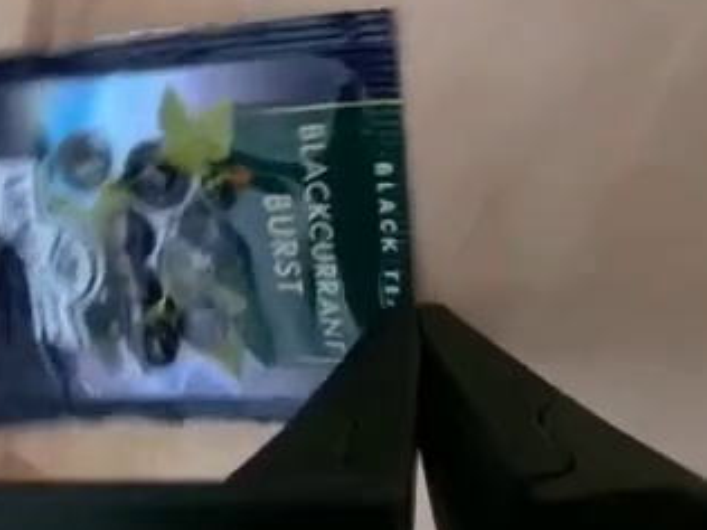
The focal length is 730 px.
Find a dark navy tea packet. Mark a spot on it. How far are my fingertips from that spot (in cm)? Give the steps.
Where the fingertips would meet: at (417, 343), depth ≈ 11.0 cm
Dark navy tea packet: at (173, 162), depth ≈ 11.3 cm
Ahead = object depth - fingertip depth = 11.3 - 11.0 = 0.3 cm
Right of the fingertips ≈ -3.8 cm
Down from the fingertips ≈ -2.8 cm
Distance = √(ahead² + right² + down²) = √(0.3² + (-3.8)² + (-2.8)²) = 4.7 cm
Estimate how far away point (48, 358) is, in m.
0.134
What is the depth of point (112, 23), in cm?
11.2
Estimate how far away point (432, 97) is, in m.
0.099
